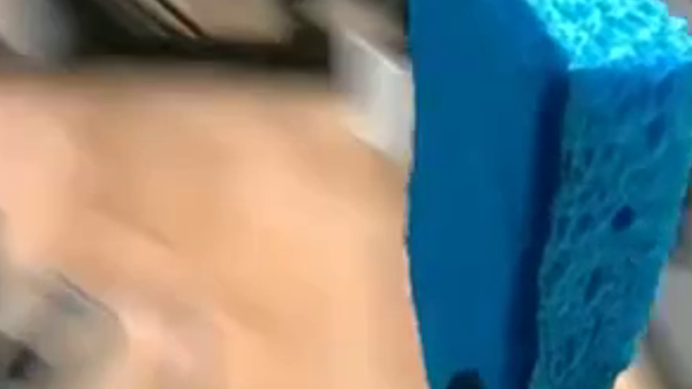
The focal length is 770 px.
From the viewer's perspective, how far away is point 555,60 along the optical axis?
0.214 ft

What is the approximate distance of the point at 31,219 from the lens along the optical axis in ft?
1.757

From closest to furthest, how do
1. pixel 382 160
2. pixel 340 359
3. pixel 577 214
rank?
pixel 577 214
pixel 340 359
pixel 382 160

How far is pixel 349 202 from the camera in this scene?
1.908 ft

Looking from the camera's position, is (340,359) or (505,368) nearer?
(505,368)

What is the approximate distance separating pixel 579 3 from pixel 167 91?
0.632m

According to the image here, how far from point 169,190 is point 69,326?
0.445 ft

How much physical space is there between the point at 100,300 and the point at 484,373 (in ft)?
1.390

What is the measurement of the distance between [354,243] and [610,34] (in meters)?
0.475

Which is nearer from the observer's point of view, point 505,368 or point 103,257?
point 505,368

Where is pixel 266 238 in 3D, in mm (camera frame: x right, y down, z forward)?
(-52, 31, 531)

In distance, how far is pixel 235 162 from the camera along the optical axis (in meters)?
0.606

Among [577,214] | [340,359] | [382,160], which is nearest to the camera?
[577,214]

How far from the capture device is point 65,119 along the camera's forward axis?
2.089ft

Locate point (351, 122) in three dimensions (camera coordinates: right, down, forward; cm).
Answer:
(0.7, -6.0, 67.2)

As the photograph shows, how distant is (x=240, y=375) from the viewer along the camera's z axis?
0.437 meters

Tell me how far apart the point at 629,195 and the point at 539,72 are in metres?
0.015

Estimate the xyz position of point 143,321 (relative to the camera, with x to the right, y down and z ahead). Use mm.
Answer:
(-119, 77, 470)

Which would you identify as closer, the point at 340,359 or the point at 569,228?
the point at 569,228

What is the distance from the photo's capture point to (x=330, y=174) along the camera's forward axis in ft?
1.998

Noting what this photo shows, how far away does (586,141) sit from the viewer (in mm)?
66

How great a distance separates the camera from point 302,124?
0.659 metres

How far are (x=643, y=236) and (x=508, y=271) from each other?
14mm
